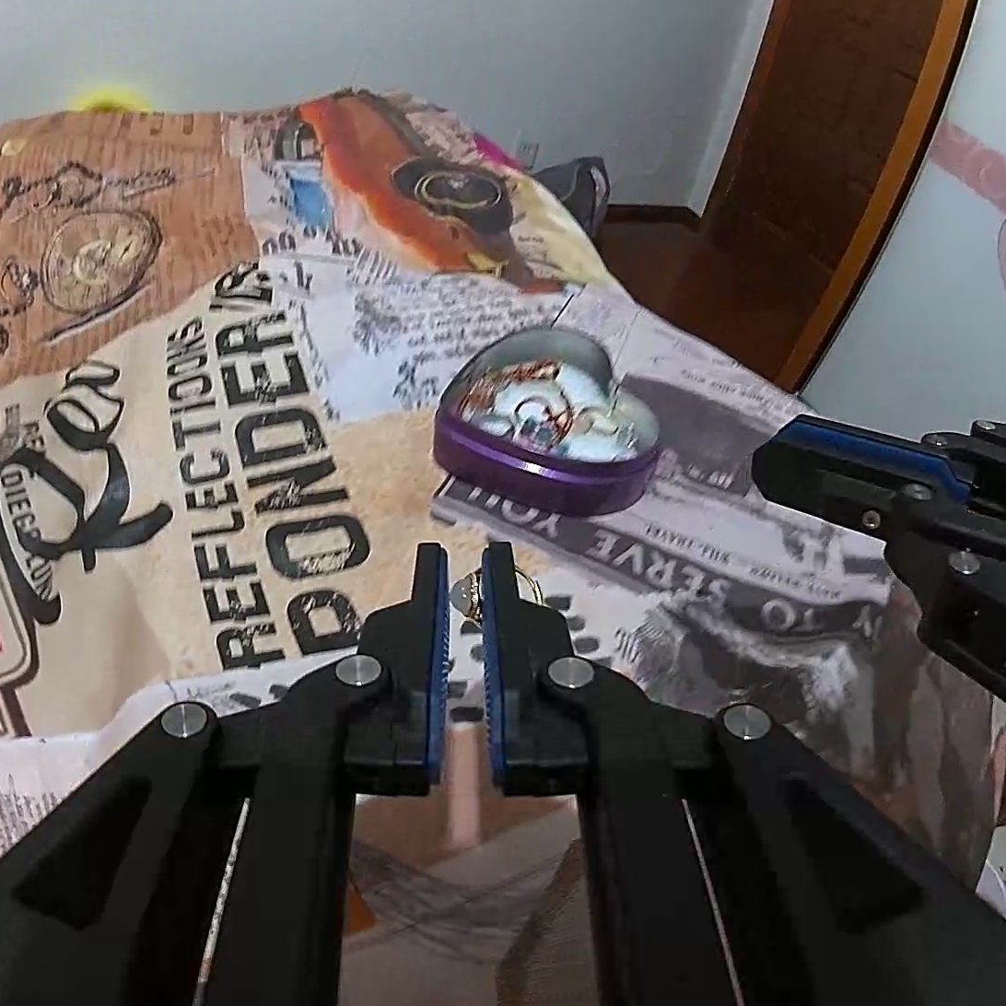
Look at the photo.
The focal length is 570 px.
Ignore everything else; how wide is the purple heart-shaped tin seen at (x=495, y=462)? I'd say 9.8 centimetres.
